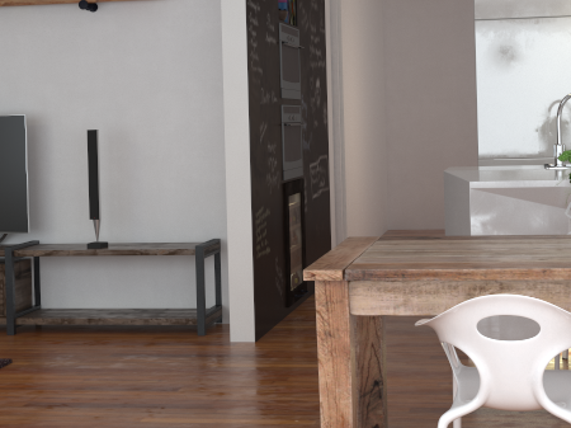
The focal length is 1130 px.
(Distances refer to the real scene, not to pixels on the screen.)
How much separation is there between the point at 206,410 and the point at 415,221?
756 centimetres

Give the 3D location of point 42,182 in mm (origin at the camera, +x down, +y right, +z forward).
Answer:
(-198, -1479, 6951)

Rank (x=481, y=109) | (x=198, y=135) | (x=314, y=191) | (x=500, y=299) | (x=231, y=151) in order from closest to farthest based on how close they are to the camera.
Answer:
(x=500, y=299) < (x=231, y=151) < (x=198, y=135) < (x=481, y=109) < (x=314, y=191)

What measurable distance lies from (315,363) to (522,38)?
2849mm

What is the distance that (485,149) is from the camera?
24.1 ft

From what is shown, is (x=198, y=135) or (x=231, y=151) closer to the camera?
(x=231, y=151)

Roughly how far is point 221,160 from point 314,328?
3.70ft

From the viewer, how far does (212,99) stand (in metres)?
6.69

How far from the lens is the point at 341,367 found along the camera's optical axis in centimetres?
348

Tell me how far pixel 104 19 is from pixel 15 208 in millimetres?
1245

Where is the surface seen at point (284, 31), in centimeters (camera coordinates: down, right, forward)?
(-114, 0, 695)

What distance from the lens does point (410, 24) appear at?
11.9 m

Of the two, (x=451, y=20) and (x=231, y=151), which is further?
(x=451, y=20)

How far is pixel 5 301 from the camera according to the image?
22.1 ft

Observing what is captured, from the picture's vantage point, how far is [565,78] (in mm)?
7183

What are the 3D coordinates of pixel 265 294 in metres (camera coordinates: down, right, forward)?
(0.45, -0.11, 6.42)

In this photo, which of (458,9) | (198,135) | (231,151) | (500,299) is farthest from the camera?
(458,9)

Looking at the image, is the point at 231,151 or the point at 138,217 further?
the point at 138,217

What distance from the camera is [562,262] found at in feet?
11.2

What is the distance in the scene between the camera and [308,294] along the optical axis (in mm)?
7671

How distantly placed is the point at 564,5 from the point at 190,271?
9.60ft

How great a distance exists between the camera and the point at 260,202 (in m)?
6.32

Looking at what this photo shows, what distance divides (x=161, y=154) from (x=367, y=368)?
113 inches
